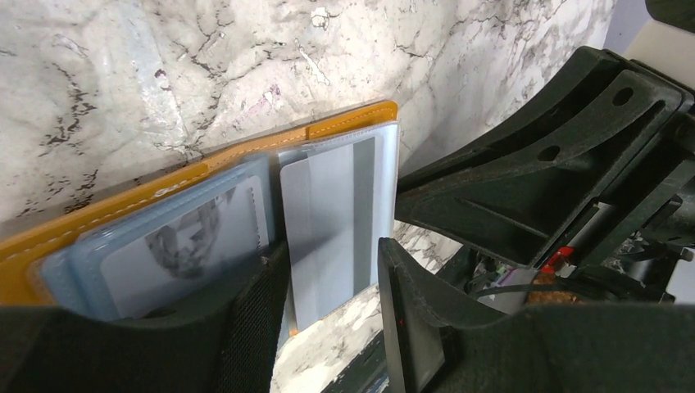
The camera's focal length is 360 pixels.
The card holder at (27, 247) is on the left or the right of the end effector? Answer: left
